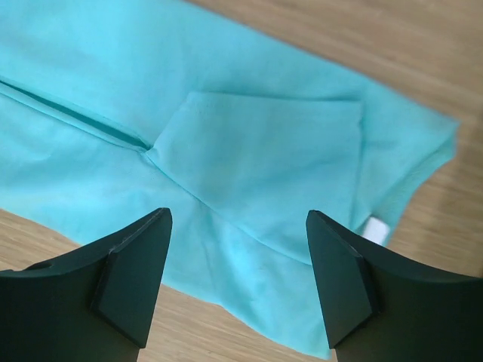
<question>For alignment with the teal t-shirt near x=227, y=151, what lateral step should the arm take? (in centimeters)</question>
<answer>About 1.0 centimetres left, I think.</answer>
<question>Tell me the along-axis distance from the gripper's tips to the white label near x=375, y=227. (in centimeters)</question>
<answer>That'd be 4.3 centimetres.</answer>
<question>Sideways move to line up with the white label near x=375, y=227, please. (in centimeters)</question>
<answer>It comes to 11.0 centimetres right.</answer>
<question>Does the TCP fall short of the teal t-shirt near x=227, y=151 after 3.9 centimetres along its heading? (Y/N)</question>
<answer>Y.</answer>
